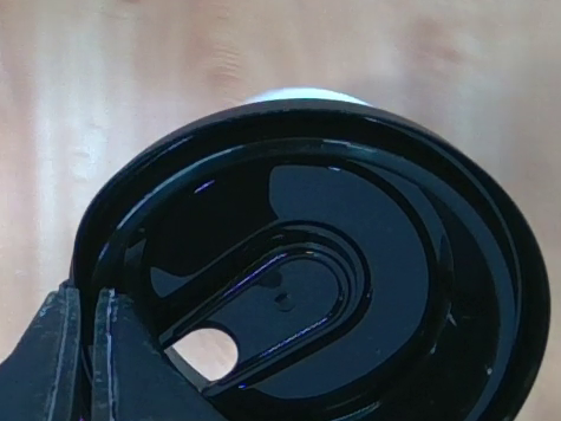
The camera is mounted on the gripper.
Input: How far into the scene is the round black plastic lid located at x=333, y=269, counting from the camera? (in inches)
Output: 6.5
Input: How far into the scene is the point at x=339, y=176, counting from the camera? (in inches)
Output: 6.3
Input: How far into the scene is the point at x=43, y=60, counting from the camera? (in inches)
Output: 17.7
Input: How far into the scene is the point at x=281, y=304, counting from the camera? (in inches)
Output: 6.5
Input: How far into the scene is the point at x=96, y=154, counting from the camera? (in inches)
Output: 17.1
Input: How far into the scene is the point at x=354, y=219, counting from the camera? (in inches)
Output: 6.3
